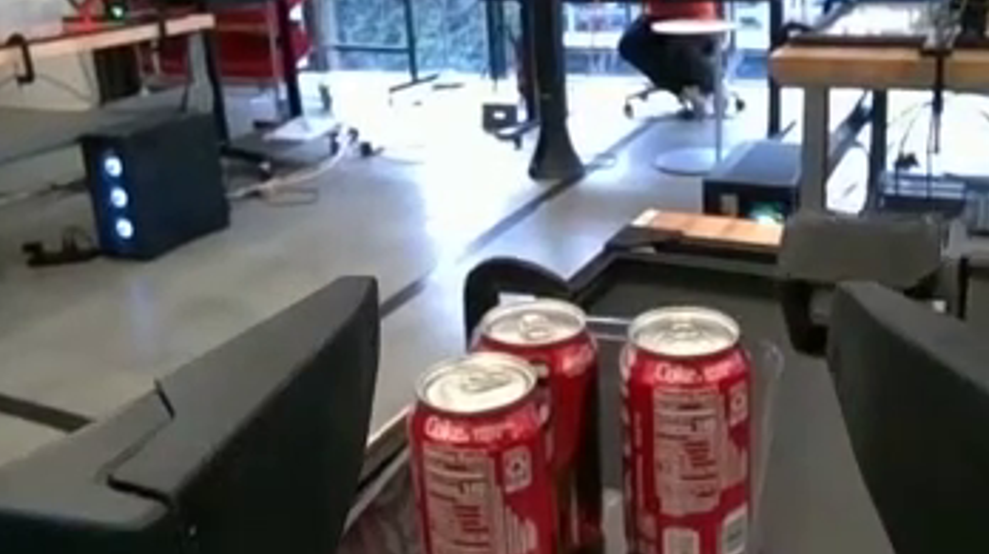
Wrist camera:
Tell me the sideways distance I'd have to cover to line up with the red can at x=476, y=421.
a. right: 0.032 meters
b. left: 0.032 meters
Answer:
b
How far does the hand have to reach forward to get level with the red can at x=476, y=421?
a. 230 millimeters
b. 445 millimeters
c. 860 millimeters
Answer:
a
